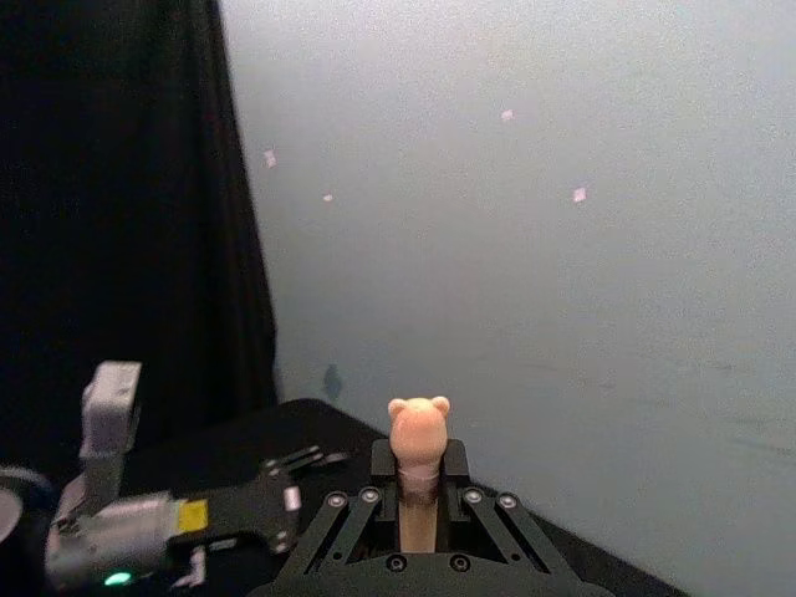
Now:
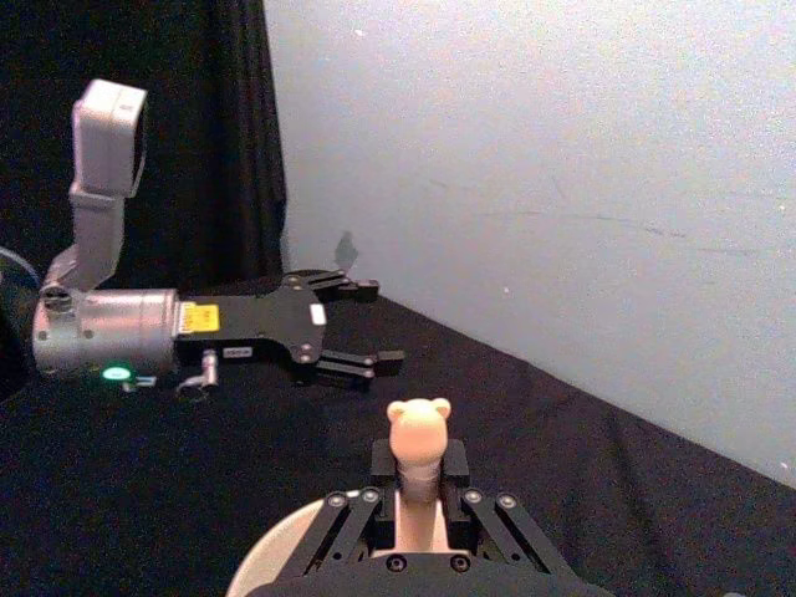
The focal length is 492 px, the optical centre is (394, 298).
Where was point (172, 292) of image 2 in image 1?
[166, 493]
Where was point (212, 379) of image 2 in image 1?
[200, 578]
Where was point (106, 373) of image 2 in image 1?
[108, 580]
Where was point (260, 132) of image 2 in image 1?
[249, 276]
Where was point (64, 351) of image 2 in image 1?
[72, 567]
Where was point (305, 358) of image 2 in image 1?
[281, 547]
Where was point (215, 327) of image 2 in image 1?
[203, 524]
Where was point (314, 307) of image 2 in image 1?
[289, 491]
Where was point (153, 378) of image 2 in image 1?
[151, 573]
